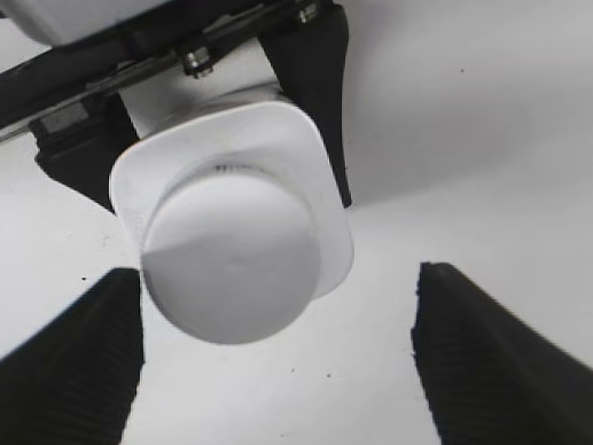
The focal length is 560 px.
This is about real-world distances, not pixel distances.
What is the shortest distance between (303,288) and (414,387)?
16.1cm

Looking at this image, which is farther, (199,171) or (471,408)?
(199,171)

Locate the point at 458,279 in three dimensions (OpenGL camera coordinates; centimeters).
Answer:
(3.1, -1.1, -11.1)

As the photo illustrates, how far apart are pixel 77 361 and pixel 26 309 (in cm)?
19.2

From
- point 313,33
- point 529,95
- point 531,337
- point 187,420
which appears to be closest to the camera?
point 531,337

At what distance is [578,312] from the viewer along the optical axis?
25.3 centimetres

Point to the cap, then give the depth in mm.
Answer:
(233, 264), 121 mm

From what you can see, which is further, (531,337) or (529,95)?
(529,95)

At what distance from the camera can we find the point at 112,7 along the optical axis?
9.5 cm

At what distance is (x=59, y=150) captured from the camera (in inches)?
6.40

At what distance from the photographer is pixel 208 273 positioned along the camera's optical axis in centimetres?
12.1

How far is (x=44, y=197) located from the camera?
0.24 meters

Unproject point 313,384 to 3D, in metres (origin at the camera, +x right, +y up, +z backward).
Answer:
(0.008, -0.074, -0.265)

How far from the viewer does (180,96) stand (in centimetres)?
22.7

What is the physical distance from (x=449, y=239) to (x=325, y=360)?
79mm

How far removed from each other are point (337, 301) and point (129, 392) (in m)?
0.15

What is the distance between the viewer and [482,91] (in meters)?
0.23

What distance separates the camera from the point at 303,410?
0.27 metres
